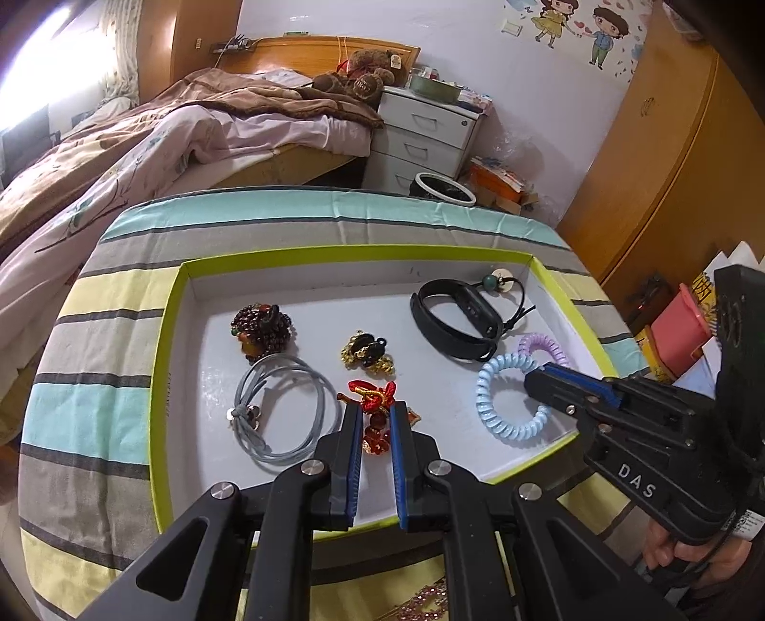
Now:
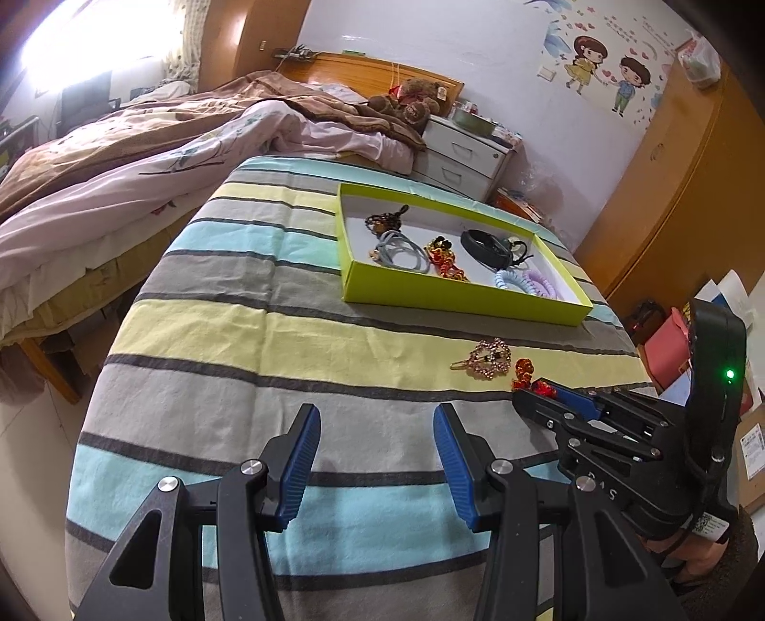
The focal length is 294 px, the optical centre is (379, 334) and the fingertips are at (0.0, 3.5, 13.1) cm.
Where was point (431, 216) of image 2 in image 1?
[358, 271]
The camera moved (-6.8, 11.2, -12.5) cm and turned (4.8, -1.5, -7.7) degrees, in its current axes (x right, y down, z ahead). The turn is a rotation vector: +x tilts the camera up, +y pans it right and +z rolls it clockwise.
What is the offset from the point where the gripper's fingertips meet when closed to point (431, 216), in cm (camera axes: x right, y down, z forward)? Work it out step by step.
In image 1: (358, 271)
Lens distortion: too large to triangulate
Depth by eye ≈ 32.3 cm
Right of the camera ≈ 6.1 cm
Down from the camera ≈ -13.8 cm
Offset = (right, down, depth) - fingertips = (6.1, -13.8, 32.3) - (0.0, 3.5, 13.1) = (6.1, -17.3, 19.2) cm
Would the fingertips close on that exact spot? no
